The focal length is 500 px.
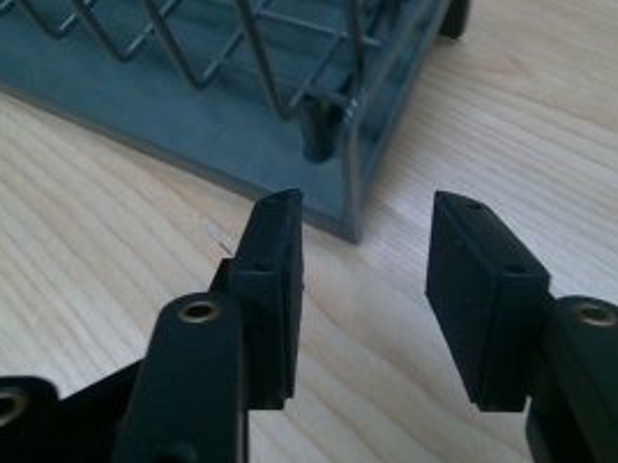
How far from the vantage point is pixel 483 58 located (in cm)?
18.0

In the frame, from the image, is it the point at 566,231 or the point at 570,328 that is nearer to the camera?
the point at 570,328

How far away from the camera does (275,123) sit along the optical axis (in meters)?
0.156

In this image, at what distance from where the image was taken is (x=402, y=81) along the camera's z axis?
0.481ft

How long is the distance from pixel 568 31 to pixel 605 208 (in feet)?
0.241

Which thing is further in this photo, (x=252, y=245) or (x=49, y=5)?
(x=49, y=5)

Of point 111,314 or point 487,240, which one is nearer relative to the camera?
point 487,240

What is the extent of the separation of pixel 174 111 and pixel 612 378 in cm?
14.8

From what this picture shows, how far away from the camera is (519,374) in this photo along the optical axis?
80 mm

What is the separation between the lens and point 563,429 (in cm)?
6.7

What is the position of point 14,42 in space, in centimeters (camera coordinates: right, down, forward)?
(-11.3, -7.3, 19.4)

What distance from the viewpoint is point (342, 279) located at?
0.153m

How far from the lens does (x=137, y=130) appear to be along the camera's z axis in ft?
0.563

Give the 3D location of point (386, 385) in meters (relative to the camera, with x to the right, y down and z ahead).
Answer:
(0.021, 0.042, 0.138)

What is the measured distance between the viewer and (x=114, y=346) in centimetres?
15.6

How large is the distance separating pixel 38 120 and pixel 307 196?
123 mm

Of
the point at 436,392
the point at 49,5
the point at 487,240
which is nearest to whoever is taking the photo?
the point at 487,240

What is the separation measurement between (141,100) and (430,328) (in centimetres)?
12.1

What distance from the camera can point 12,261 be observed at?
17.5 cm

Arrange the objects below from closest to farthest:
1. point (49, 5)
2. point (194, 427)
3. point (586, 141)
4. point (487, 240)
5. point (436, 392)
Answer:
1. point (194, 427)
2. point (487, 240)
3. point (436, 392)
4. point (586, 141)
5. point (49, 5)

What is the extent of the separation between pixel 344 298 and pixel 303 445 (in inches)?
1.65

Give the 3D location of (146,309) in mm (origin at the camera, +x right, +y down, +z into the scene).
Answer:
(-51, 24, 159)

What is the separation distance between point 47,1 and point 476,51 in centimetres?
16.4
